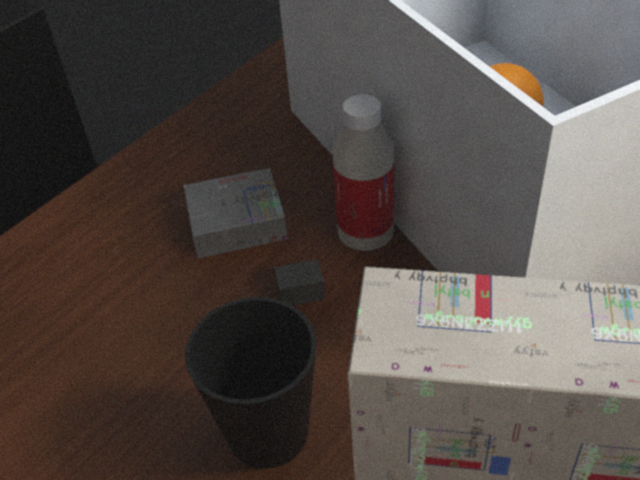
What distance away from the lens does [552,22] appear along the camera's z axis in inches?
31.86

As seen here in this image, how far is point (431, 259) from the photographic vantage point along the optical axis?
2.244 feet

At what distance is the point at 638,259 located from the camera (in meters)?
0.62

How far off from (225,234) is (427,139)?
0.20 meters

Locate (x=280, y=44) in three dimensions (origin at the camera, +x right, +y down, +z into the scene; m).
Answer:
(-0.048, -0.237, 0.956)

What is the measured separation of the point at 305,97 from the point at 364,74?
15.4 cm

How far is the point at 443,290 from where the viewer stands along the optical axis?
0.34m

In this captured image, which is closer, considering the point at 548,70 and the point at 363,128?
the point at 363,128

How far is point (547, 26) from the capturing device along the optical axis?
818 millimetres

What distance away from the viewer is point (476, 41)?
3.029ft

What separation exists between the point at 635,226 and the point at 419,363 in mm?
344

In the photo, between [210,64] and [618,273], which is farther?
[210,64]

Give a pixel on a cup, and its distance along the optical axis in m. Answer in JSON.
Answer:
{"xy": [254, 367], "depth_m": 0.574}

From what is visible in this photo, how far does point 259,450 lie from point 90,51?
2449 millimetres

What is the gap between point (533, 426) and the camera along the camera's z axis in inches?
12.57

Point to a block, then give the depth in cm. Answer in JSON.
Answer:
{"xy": [300, 282], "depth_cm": 65.0}

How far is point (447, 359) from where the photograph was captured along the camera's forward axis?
31.3 centimetres

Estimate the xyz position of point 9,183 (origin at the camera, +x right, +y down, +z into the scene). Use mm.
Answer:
(-704, -128, 1784)
